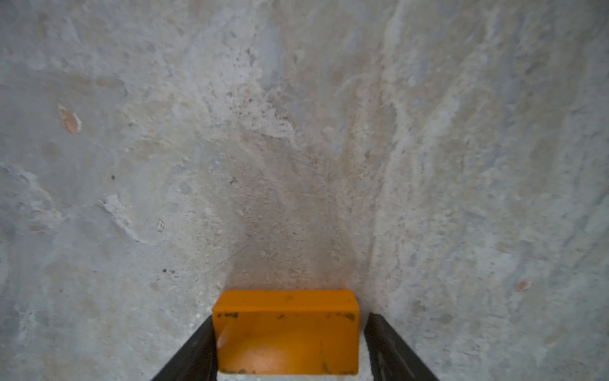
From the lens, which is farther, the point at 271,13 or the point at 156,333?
the point at 156,333

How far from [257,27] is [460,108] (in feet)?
0.267

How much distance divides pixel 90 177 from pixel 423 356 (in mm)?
167

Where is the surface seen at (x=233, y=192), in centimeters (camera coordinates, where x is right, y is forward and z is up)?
(-2.5, 9.1, 0.5)

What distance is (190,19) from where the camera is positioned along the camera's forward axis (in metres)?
0.081

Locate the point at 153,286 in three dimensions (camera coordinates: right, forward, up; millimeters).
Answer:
(-65, 100, -35)

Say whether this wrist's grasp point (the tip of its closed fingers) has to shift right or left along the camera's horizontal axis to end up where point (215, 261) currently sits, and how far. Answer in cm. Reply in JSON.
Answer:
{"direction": "left", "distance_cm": 3.4}

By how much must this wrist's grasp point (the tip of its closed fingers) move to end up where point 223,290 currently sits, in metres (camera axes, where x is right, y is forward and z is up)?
(-0.031, 0.004, 0.014)

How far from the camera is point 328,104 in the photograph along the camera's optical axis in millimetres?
83

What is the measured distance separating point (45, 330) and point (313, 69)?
0.568 feet

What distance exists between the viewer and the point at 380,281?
9.4 centimetres

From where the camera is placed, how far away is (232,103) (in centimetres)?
8.5

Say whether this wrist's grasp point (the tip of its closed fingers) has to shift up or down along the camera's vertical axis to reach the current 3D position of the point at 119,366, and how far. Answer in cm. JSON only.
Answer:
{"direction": "down", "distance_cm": 2.6}

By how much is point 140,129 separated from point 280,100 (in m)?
0.059

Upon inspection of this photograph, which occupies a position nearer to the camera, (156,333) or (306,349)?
(306,349)

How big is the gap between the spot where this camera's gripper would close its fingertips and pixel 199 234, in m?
0.055

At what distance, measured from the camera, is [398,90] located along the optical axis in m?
0.081

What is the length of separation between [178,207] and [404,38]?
0.108 m

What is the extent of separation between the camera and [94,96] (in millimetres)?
87

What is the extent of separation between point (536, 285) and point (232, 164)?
0.448 feet

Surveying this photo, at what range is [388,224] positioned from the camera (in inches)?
3.51

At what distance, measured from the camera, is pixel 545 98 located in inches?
3.09

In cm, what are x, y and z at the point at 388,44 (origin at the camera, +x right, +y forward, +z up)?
(3.5, 7.9, 5.5)

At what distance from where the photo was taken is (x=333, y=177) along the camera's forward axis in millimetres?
87
